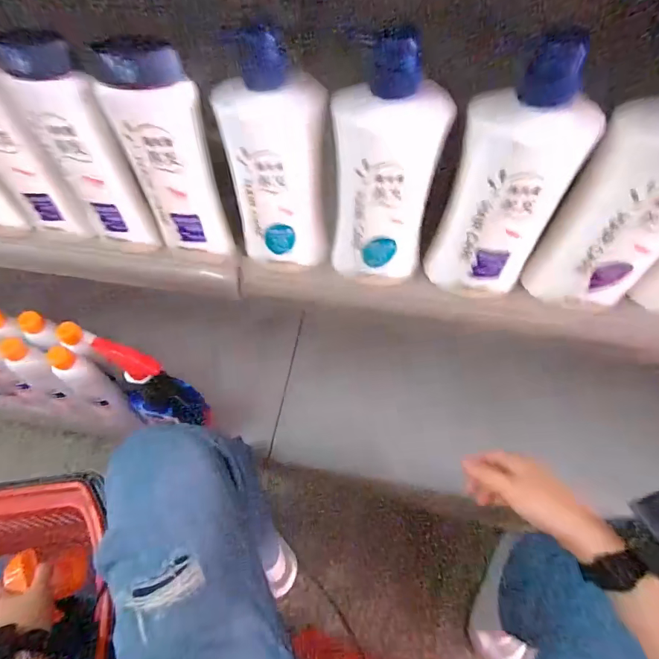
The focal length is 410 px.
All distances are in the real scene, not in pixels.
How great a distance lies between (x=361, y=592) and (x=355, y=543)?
0.264ft

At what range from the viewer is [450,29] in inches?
11.19

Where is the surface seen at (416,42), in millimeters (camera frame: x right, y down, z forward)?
(60, -201, 293)

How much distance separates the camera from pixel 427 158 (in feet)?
1.060

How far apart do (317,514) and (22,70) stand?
0.797m

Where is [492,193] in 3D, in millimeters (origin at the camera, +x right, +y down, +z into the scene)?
(122, -103, 320)

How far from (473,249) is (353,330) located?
482 mm

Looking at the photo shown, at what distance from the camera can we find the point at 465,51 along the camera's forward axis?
0.951 feet

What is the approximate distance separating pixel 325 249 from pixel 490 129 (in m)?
0.183

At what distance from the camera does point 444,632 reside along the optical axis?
29.05 inches

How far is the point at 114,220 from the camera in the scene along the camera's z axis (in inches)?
16.86

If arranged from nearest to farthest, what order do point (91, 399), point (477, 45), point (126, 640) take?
point (477, 45), point (126, 640), point (91, 399)

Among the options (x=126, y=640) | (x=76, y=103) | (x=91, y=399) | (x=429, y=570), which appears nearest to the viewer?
(x=76, y=103)

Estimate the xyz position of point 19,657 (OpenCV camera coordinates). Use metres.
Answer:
(-0.308, 0.326, 0.395)

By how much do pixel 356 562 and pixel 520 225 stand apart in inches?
27.85

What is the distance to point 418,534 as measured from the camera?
2.662 ft

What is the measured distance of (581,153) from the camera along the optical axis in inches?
11.85

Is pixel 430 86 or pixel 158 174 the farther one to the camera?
pixel 158 174

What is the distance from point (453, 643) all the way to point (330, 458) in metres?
0.365

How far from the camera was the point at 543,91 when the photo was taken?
0.285 meters

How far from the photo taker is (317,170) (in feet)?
1.179

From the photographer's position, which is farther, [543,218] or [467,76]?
[543,218]

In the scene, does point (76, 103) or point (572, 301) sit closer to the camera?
point (76, 103)
